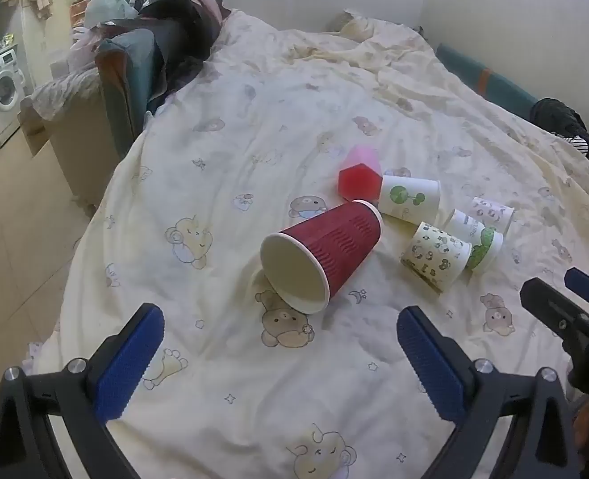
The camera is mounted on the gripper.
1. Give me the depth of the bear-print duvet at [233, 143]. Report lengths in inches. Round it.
About 16 inches from the camera.
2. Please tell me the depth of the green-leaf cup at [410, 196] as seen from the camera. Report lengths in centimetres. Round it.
Looks like 33 centimetres.
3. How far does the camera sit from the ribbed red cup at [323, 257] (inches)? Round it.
The ribbed red cup at [323, 257] sits about 9 inches away.
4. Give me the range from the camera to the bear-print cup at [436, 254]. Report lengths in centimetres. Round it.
I'd estimate 28 centimetres.
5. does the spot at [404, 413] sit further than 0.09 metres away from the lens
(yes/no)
yes
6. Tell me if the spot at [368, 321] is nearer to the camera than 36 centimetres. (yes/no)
yes
